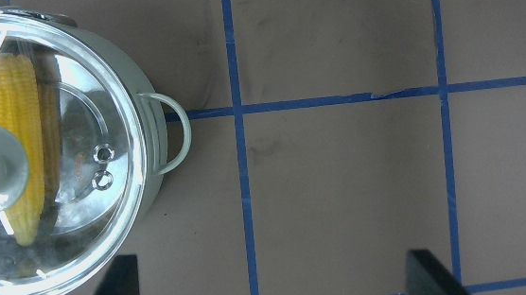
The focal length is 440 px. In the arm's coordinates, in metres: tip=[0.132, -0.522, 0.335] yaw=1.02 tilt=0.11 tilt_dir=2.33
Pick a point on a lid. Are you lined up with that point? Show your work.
Lid: pixel (92, 251)
Spot straight below the gripper: (239, 154)
Offset right in the image ≈ -0.132 m
Offset up in the image ≈ -0.067 m
Image right, in the arm's axes = (cos(yaw), sin(yaw)) = (cos(1.02), sin(1.02)) = (0.523, 0.852)
Image up, in the arm's axes = (-sin(yaw), cos(yaw)) = (-0.852, 0.523)
Move = offset right · image right + offset up · image up = -0.132 · (0.523, 0.852) + (-0.067) · (-0.852, 0.523) = (-0.012, -0.148) m
New position = tip + move = (0.132, -0.522) + (-0.012, -0.148) = (0.120, -0.670) m
Length of the move = √((-0.012)² + (-0.148)²) = 0.148 m
Lined up (within 0.02 m)? 0.148 ≥ 0.02, so no
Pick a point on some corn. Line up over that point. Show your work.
Corn: pixel (11, 117)
Spot straight below the gripper: (239, 154)
Offset right in the image ≈ -0.211 m
Offset up in the image ≈ 0.049 m
Image right, in the arm's axes = (cos(yaw), sin(yaw)) = (cos(1.02), sin(1.02)) = (0.523, 0.852)
Image up, in the arm's axes = (-sin(yaw), cos(yaw)) = (-0.852, 0.523)
Move = offset right · image right + offset up · image up = -0.211 · (0.523, 0.852) + 0.049 · (-0.852, 0.523) = (-0.152, -0.154) m
New position = tip + move = (0.132, -0.522) + (-0.152, -0.154) = (-0.020, -0.676) m
Length of the move = √((-0.152)² + (-0.154)²) = 0.216 m
Lined up already (within 0.02 m)? 0.216 ≥ 0.02, so no
